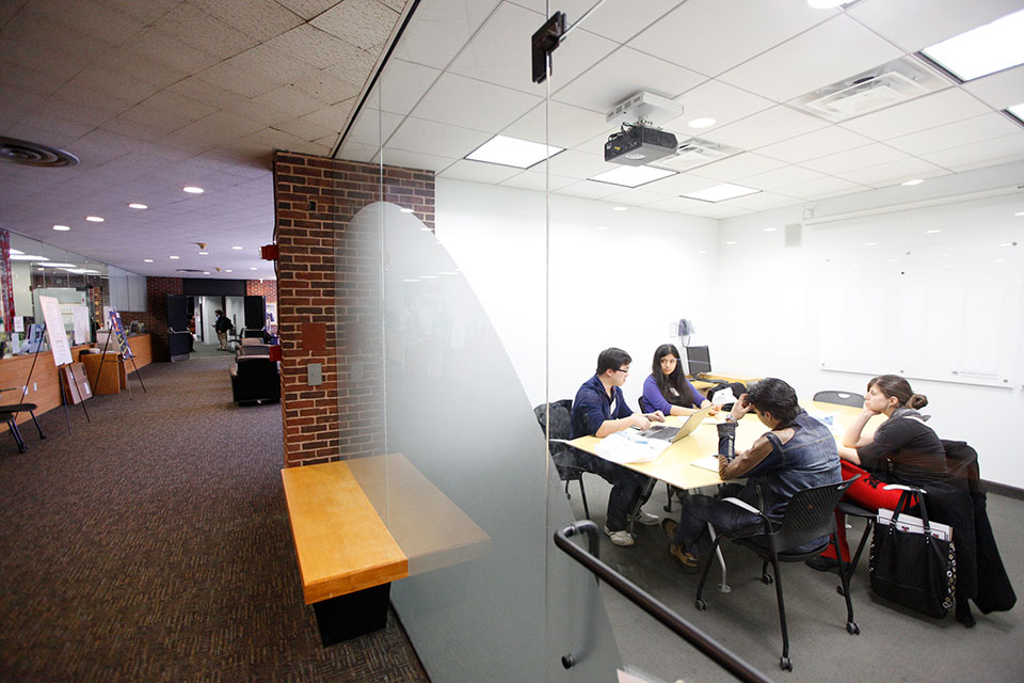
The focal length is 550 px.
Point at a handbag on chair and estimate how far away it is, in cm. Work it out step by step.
Position in the image: (913, 562)
Edges: (886, 487), (932, 616)
Apparent size = sqrt((932 - 886)^2 + (616 - 487)^2) = 137 px
Real size: about 53.8 cm
Depth = focal length * real size / apparent size = 550 * 53.8 / 137 = 216.0 cm
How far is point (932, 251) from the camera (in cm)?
231.7
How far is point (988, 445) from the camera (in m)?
2.045
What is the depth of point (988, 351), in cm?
210.8
